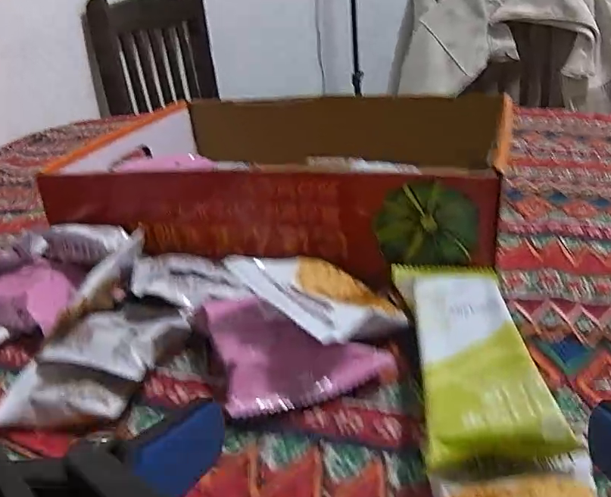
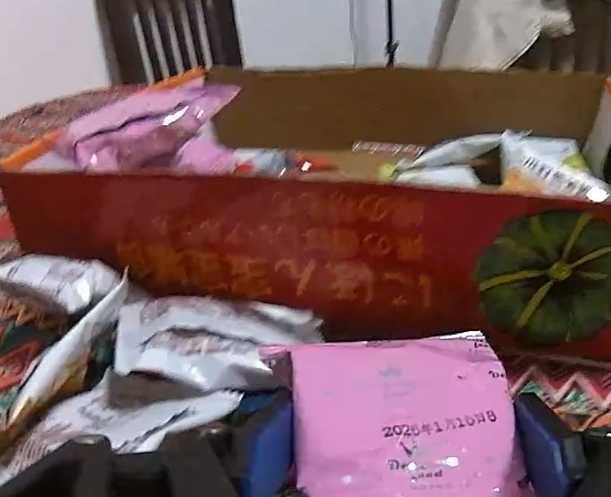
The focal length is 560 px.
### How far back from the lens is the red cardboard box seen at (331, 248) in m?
0.218 m

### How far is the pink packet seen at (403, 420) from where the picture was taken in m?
0.124 m

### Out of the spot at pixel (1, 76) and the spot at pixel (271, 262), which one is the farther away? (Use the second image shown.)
the spot at pixel (1, 76)

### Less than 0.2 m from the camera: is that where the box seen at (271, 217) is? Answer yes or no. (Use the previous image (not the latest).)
no

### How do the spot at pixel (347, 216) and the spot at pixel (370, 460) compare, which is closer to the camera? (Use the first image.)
the spot at pixel (370, 460)

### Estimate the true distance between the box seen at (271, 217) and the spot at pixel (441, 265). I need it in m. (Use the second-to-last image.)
0.103 m

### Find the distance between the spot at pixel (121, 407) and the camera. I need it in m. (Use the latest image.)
0.192 m

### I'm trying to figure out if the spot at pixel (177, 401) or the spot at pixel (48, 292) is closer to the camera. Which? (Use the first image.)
the spot at pixel (177, 401)

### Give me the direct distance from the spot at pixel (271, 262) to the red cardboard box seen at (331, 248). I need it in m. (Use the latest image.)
0.029 m

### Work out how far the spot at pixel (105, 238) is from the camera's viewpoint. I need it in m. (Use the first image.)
0.337 m

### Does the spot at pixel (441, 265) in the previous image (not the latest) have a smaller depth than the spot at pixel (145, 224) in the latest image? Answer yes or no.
no

